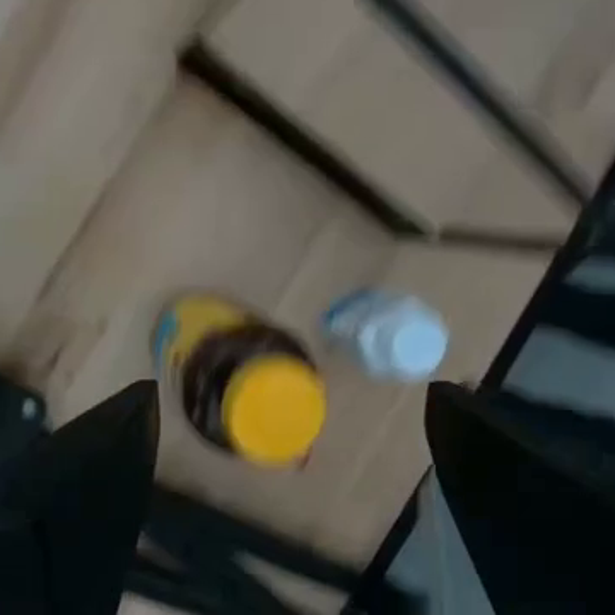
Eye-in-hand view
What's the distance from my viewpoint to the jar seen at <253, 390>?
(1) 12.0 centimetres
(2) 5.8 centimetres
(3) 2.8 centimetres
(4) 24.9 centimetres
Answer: (4)
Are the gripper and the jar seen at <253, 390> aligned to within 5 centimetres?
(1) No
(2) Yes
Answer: (1)
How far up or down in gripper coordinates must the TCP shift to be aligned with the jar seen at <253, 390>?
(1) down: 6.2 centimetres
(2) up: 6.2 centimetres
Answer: (1)
